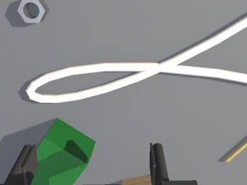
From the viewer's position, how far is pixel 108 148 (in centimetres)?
24.0

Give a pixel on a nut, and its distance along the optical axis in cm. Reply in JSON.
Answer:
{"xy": [27, 14], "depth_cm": 19.9}

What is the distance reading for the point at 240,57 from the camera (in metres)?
0.201

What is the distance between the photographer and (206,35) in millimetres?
197

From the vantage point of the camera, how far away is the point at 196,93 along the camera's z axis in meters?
0.215

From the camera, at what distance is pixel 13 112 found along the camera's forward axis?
0.236 m

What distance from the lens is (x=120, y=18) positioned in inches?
7.81

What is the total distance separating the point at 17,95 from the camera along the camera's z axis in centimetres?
23.0
